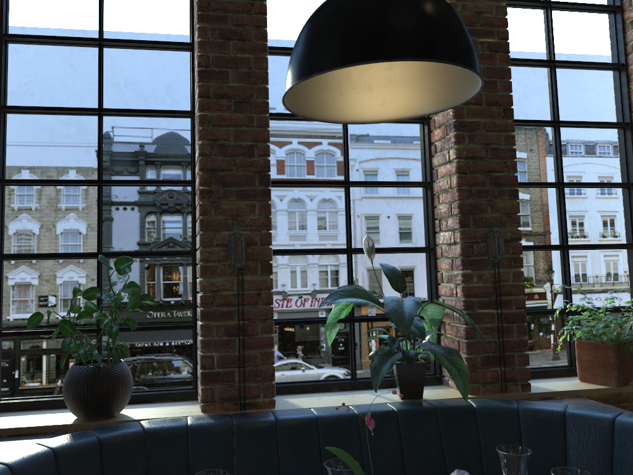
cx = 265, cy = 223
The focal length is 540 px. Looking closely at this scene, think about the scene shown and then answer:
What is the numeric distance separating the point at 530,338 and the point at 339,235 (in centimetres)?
117

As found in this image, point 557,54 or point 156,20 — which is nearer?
point 156,20

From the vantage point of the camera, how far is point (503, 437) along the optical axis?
2228mm

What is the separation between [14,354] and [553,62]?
3.14 metres

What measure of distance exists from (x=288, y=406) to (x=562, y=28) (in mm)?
2568

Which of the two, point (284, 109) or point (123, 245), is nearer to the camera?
point (123, 245)

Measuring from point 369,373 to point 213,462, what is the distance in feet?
3.19

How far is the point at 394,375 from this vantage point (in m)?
2.73

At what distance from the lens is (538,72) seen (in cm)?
303

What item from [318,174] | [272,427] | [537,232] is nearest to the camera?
[272,427]

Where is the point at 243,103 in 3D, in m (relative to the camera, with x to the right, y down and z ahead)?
(-0.10, -0.53, 2.42)

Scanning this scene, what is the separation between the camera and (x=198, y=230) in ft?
7.77

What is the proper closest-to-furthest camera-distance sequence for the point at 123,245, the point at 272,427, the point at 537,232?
the point at 272,427 → the point at 123,245 → the point at 537,232

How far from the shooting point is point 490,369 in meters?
2.52

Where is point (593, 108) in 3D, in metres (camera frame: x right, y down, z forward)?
(1.85, -0.65, 3.07)

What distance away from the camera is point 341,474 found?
1.50m

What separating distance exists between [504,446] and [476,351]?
871mm

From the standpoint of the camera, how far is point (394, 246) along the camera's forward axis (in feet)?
9.16

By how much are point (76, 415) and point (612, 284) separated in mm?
2811

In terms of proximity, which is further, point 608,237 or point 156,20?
point 608,237

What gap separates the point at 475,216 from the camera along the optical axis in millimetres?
2567

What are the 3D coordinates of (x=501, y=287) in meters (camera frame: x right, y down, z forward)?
(1.11, 0.30, 2.55)

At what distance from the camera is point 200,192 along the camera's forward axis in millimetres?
2361
